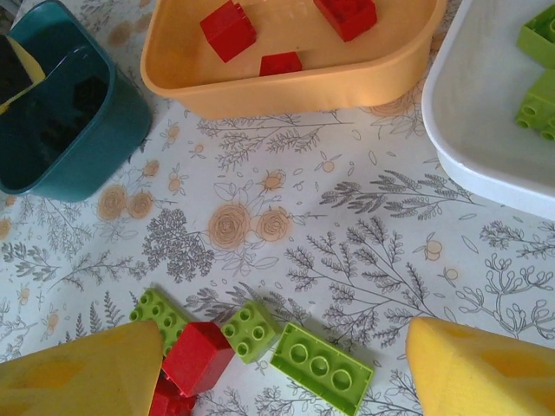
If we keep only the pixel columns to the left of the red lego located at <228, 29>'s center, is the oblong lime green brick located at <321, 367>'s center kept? No.
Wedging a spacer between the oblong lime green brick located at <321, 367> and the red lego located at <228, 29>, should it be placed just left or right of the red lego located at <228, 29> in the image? Right.
